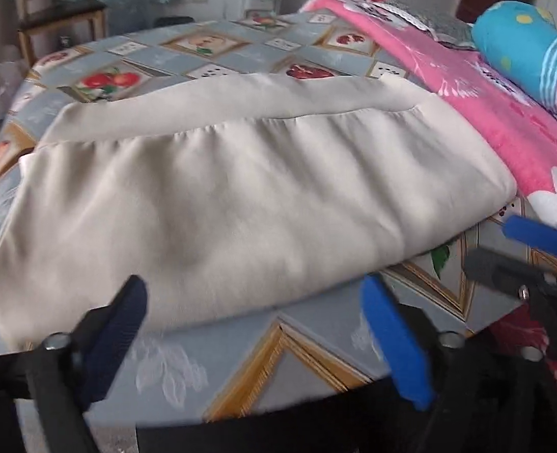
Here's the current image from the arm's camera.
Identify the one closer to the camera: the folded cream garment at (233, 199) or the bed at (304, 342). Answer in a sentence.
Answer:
From the camera's viewpoint, the closer of the folded cream garment at (233, 199) and the bed at (304, 342) is the bed.
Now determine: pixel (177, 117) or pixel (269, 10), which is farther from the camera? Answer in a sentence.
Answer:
Between pixel (177, 117) and pixel (269, 10), the object deeper in the scene is pixel (269, 10).
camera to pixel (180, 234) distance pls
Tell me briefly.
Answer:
Measured from the camera, pixel (180, 234) is 7.4 in away.
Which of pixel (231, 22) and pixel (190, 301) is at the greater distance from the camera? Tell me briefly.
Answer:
For pixel (231, 22) versus pixel (190, 301), the deeper object is pixel (231, 22).
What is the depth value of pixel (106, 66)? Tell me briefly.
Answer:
The depth of pixel (106, 66) is 15.3 in.
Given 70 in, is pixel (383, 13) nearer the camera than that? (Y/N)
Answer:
Y
